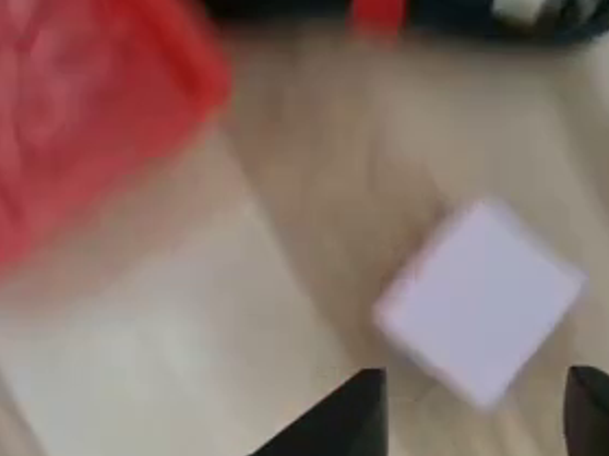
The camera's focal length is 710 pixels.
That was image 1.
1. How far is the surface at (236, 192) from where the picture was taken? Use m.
The depth is 0.218 m.
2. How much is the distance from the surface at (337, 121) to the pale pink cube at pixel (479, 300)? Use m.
About 0.070 m apart.
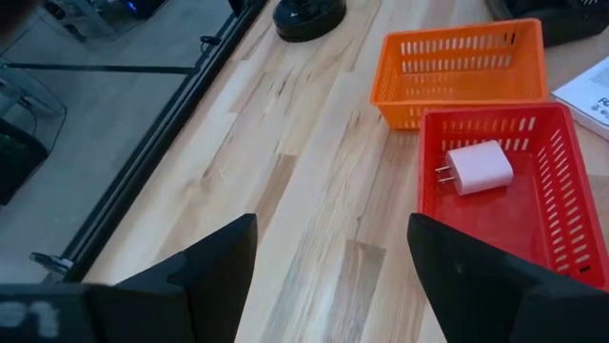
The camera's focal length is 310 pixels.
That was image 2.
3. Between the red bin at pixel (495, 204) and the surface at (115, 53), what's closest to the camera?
The red bin at pixel (495, 204), by the look of it.
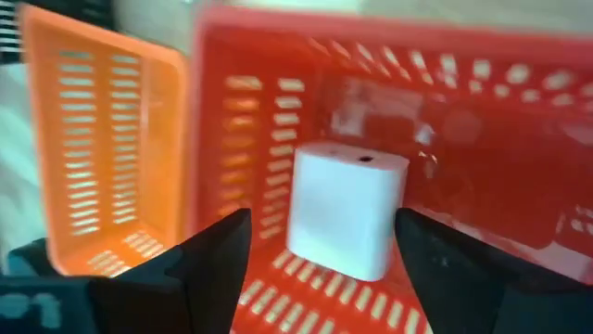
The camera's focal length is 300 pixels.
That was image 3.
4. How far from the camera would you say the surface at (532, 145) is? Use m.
Depth: 0.101 m.
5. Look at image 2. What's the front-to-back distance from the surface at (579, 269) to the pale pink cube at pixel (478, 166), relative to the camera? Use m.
by 0.065 m
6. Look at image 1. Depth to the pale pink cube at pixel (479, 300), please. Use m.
0.189 m, roughly.
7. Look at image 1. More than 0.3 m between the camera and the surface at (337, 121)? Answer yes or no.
no
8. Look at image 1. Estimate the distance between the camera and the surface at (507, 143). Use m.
Approximately 0.214 m.
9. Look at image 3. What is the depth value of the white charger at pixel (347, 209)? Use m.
About 0.102 m from the camera.
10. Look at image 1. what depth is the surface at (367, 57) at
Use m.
Maybe 0.217 m.
